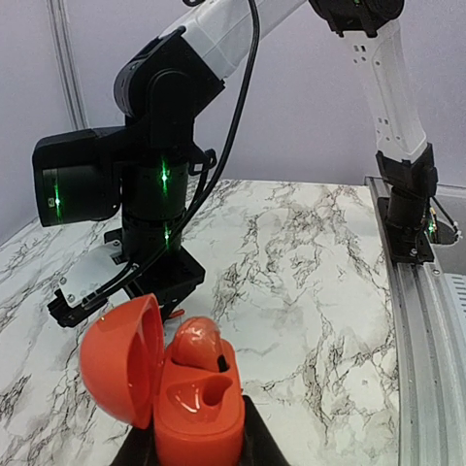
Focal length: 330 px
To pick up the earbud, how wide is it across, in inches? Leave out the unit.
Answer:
0.5
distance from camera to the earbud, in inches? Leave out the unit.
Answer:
3.2
